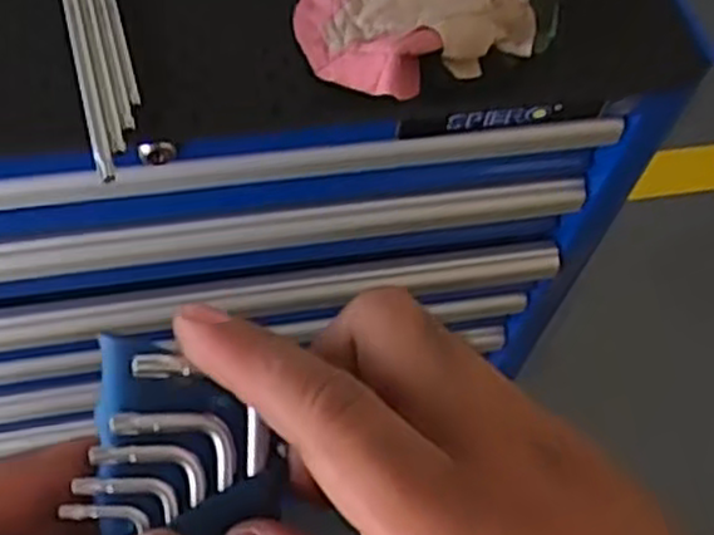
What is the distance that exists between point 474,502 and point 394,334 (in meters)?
0.041

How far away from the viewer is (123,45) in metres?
0.506

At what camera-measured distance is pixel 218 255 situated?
2.477 feet

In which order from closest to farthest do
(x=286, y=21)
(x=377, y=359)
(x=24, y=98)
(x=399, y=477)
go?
(x=399, y=477)
(x=377, y=359)
(x=24, y=98)
(x=286, y=21)

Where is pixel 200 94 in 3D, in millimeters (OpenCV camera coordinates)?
(-88, -97, 500)

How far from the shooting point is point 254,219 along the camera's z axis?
0.725 meters

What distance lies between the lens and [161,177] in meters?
0.515

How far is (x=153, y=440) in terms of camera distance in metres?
0.204

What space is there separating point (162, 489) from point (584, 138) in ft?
1.473

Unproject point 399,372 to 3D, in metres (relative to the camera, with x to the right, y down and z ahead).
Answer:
(0.009, 0.023, 0.198)

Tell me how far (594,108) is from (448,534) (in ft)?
1.423

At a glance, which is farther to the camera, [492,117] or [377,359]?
[492,117]

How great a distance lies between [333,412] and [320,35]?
15.05 inches

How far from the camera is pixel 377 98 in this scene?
0.498 m

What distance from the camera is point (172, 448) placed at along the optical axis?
8.09 inches

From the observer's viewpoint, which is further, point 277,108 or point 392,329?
point 277,108

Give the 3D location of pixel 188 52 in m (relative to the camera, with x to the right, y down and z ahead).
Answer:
(-0.099, -0.126, 0.520)

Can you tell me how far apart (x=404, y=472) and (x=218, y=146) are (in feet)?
1.205

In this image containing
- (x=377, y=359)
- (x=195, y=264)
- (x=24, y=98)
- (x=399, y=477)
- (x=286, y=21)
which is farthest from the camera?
(x=195, y=264)

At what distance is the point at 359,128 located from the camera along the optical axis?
0.533 metres

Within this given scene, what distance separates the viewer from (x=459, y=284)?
2.584ft

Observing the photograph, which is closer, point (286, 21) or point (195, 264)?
point (286, 21)
